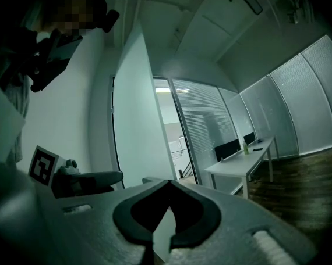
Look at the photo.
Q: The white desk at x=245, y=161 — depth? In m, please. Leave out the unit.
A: 0.770
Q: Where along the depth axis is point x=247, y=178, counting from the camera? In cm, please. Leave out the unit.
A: 54.6
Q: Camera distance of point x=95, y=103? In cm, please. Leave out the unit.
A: 86.5
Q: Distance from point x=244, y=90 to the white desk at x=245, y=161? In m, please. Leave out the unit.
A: 2.501
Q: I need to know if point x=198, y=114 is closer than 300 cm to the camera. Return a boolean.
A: True
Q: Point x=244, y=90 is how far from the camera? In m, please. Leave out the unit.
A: 1.955
